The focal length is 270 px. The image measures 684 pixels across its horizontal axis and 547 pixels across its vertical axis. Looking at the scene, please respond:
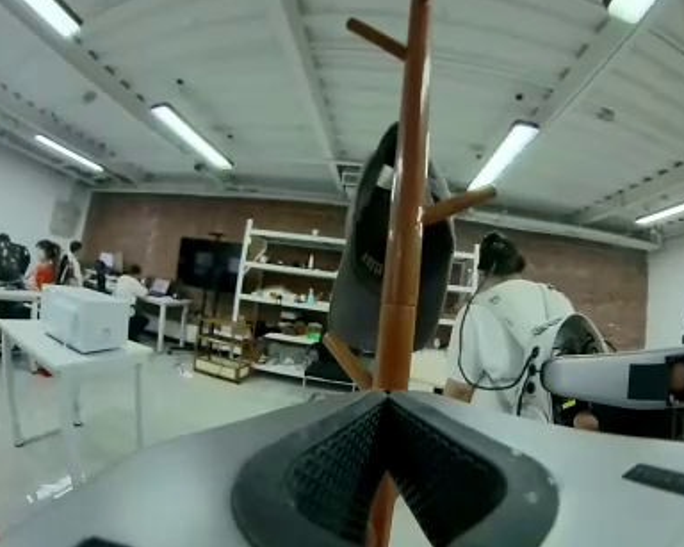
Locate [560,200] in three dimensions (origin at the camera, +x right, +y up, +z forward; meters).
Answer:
(3.056, 1.027, 2.978)

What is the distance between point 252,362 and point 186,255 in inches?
72.48

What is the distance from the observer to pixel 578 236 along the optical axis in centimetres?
316.5

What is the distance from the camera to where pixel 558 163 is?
86.77 inches

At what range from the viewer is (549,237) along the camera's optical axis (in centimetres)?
333.5

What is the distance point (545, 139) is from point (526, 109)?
0.516 m

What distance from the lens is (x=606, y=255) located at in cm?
313.6

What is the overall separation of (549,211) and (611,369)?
453.0 cm

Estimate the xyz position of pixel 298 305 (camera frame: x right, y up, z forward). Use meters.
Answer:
(-0.515, -0.377, 3.176)

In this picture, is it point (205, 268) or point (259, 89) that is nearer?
point (259, 89)

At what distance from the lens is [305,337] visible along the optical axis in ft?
10.565

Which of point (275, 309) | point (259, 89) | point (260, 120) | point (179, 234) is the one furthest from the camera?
point (179, 234)

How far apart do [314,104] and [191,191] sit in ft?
10.150

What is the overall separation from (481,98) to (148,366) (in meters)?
4.337

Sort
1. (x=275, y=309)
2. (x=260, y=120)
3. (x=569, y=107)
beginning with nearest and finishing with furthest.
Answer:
1. (x=569, y=107)
2. (x=260, y=120)
3. (x=275, y=309)

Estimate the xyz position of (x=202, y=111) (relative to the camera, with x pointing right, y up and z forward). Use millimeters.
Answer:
(-1500, 1650, 2429)

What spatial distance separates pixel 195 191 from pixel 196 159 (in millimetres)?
1080

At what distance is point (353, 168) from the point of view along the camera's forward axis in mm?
3114

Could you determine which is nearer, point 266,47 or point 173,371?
point 266,47

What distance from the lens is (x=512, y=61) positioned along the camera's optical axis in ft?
4.141

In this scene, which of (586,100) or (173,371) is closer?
(586,100)

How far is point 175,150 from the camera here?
3.231 metres

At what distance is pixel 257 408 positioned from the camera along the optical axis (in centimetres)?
238.6
